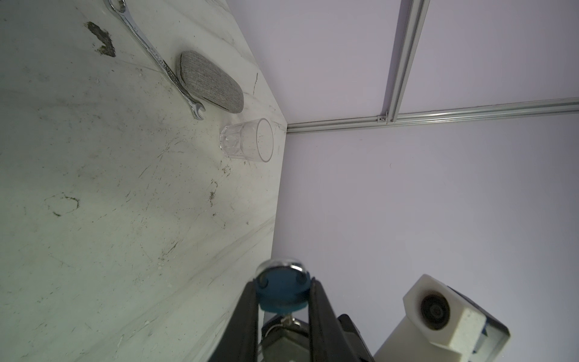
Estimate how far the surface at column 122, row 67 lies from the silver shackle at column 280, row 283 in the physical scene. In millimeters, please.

About 299 mm.

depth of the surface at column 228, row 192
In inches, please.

About 17.7 in.

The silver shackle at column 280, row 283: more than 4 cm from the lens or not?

Yep.

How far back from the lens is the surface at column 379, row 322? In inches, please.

About 23.2 in.

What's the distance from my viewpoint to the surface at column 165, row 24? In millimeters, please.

About 298 mm.

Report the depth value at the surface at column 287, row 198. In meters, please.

About 0.794 m.

